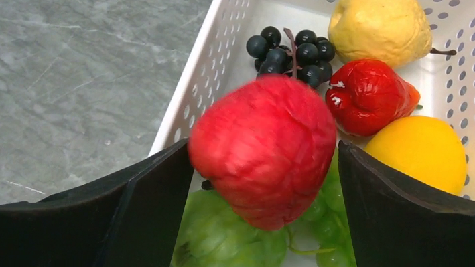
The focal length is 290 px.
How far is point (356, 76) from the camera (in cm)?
21.2
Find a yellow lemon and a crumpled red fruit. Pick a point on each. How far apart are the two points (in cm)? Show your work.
Yellow lemon: at (378, 20), depth ≈ 22.0 cm
Crumpled red fruit: at (372, 97), depth ≈ 20.5 cm
Difference across the image ≈ 6.0 cm
Depth difference = 22.0 − 20.5 = 1.5 cm
Distance = √(difference across the image² + depth difference²) = √(6.0² + 1.5²) = 6.2 cm
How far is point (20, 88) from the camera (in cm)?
23.3
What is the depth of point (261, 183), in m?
0.11
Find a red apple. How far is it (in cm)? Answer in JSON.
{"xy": [264, 144], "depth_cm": 11.6}
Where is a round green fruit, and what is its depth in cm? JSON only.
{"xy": [214, 237], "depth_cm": 14.0}
